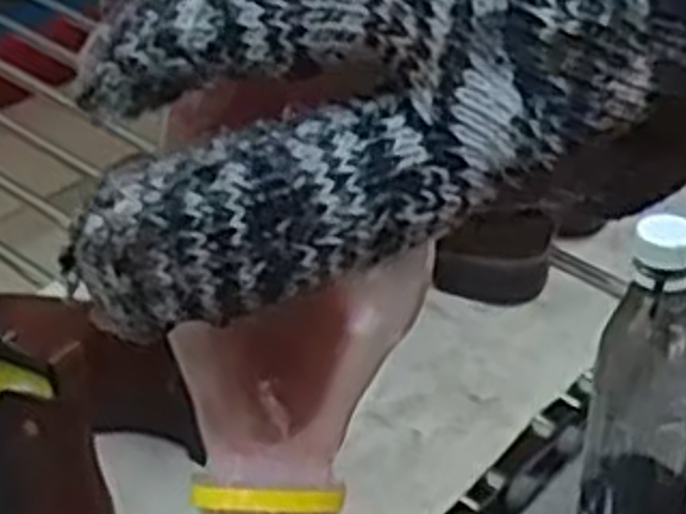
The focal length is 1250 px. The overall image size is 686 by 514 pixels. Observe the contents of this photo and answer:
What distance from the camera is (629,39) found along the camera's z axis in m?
0.23

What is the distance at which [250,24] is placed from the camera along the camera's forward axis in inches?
8.33

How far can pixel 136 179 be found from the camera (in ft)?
0.71

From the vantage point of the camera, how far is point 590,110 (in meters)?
0.22

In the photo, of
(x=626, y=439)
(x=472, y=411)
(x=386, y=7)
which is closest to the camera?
(x=386, y=7)

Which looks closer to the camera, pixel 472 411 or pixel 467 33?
pixel 467 33

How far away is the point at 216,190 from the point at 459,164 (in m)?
0.04

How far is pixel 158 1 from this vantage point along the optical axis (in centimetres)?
21.9

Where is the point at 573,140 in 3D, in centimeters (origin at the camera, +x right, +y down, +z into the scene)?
(4.2, -2.1, 22.6)

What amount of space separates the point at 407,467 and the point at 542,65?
0.56m

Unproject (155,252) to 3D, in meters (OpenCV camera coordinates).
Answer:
(-0.032, -0.001, 0.214)

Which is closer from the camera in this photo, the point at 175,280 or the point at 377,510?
the point at 175,280

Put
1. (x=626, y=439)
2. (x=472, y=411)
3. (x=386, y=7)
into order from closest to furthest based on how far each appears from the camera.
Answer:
(x=386, y=7), (x=626, y=439), (x=472, y=411)

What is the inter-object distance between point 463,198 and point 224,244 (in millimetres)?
44

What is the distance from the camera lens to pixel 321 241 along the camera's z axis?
213mm

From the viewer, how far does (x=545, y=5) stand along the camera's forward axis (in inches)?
8.67

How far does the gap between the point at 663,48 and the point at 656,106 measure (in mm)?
11

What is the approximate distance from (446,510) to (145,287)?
1.808 ft

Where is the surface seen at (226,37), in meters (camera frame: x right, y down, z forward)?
(-0.020, -0.037, 0.214)

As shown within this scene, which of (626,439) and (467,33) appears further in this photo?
(626,439)

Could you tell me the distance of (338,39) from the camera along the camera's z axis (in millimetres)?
211

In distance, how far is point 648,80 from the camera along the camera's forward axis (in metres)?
0.23
